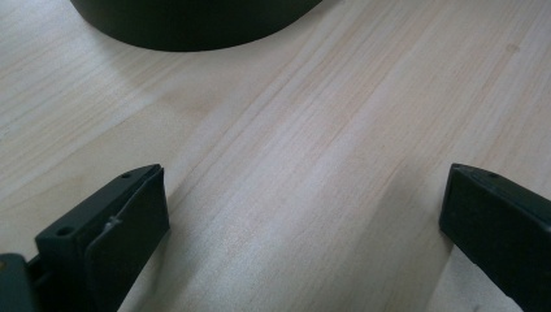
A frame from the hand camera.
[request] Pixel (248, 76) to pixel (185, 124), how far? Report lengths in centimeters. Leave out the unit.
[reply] 3.7
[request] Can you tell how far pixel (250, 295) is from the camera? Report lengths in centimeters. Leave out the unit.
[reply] 9.3
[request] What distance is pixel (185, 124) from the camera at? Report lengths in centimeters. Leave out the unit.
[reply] 12.2
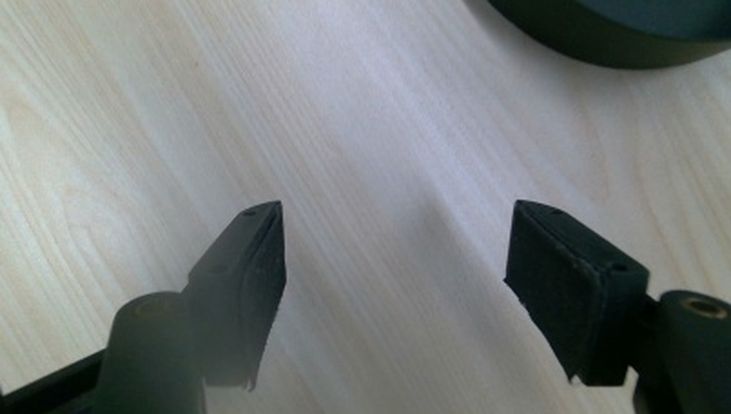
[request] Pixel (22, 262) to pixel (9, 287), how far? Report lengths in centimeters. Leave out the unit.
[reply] 1.1
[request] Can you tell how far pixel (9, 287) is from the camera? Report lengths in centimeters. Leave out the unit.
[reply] 14.4
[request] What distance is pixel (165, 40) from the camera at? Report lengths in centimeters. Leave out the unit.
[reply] 14.1
